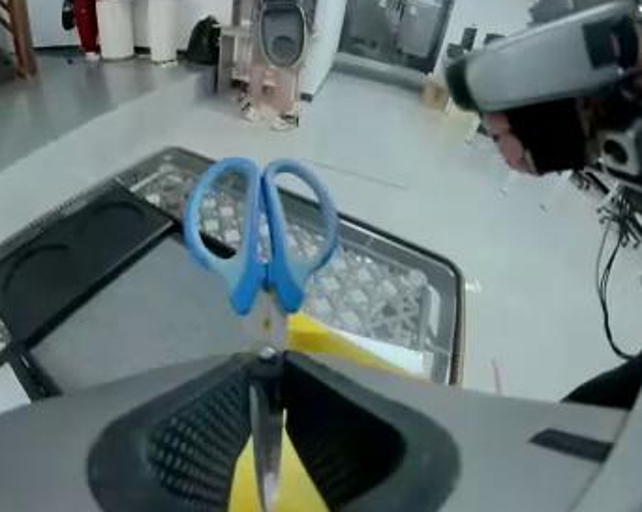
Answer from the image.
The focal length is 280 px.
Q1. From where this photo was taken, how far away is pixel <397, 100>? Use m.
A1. About 3.75 meters

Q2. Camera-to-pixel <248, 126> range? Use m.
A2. About 2.18 meters

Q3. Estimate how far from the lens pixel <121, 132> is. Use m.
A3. About 1.50 meters

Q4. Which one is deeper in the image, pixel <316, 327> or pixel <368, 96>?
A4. Pixel <368, 96>

